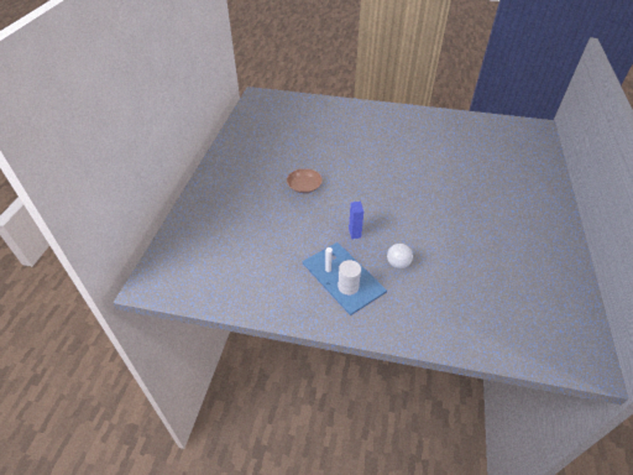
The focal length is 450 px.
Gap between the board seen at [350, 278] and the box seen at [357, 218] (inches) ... 1.5
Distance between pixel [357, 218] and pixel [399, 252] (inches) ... 5.0
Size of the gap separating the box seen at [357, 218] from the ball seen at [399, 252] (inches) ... 3.4
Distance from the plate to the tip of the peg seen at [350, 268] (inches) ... 2.4
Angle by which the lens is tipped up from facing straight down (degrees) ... 43
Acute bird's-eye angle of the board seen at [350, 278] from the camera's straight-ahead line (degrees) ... 36
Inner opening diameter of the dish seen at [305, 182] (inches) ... 3.6
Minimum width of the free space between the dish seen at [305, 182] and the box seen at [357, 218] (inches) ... 6.1
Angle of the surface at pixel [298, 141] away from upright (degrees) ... 90
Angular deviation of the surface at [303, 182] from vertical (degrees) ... 89
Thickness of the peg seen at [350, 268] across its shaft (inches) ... 1.8
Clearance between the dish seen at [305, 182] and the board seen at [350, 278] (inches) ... 7.3
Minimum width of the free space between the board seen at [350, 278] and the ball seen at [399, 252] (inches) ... 2.0
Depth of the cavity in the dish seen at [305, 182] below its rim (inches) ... 0.6
